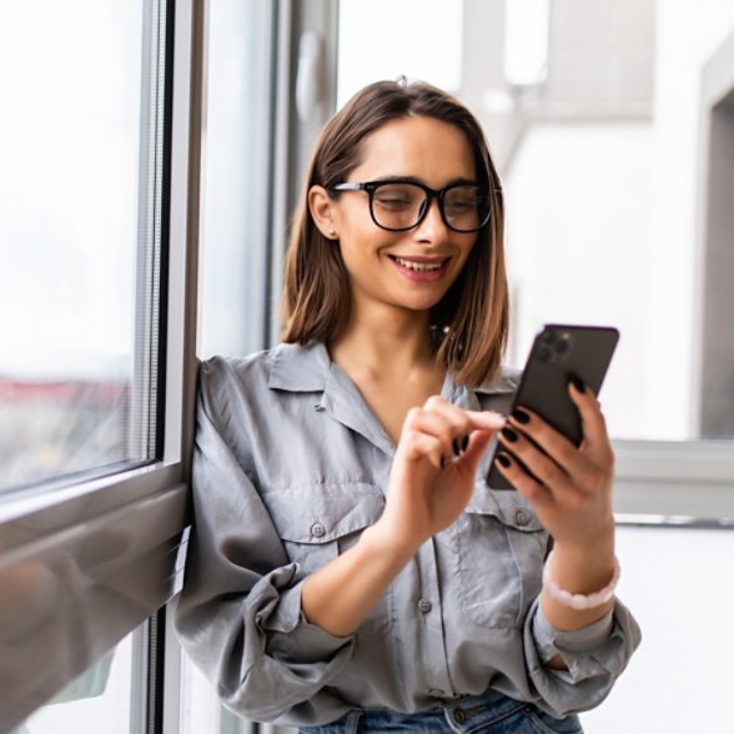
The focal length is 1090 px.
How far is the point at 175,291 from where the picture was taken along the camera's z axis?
1.37 meters

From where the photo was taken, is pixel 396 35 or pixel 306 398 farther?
pixel 396 35

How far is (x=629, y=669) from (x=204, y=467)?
51.5 inches

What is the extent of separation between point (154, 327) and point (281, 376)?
176mm

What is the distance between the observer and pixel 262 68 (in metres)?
2.29

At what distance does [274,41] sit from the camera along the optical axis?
91.6 inches

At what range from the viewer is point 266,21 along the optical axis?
228 cm

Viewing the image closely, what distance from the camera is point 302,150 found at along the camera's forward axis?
91.6 inches

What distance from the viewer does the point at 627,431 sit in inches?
89.5

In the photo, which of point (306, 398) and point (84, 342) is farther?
point (306, 398)

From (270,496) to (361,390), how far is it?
0.20 meters

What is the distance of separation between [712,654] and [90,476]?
5.36 ft

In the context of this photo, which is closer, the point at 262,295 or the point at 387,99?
the point at 387,99

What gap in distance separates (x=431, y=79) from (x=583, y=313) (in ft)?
1.95

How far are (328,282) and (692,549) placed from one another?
1190 millimetres

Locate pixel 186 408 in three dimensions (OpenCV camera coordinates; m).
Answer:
(-0.22, 0.05, 1.35)

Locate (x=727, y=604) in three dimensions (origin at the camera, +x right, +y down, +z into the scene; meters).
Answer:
(0.76, 0.50, 2.30)

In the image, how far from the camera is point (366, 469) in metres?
1.38

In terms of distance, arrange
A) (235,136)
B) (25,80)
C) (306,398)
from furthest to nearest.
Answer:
(235,136)
(306,398)
(25,80)

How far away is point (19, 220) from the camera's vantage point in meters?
0.94

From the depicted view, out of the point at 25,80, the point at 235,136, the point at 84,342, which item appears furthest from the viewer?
the point at 235,136

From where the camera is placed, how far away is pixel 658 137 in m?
2.29

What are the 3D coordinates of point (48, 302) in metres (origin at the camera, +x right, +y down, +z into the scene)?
(-0.30, -0.06, 1.02)
